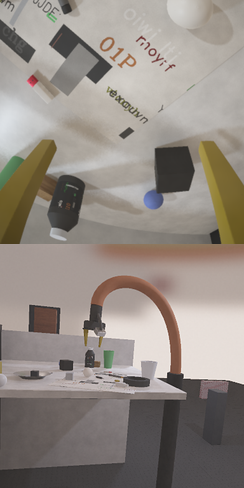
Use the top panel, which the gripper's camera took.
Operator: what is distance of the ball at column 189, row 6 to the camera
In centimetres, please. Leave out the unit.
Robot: 11.6
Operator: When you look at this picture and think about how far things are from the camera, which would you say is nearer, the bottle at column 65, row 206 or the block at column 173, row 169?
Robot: block
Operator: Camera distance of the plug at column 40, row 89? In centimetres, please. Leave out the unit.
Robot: 21.2
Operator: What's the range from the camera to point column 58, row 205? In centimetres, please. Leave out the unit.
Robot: 27.6
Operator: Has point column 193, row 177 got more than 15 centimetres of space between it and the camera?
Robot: yes
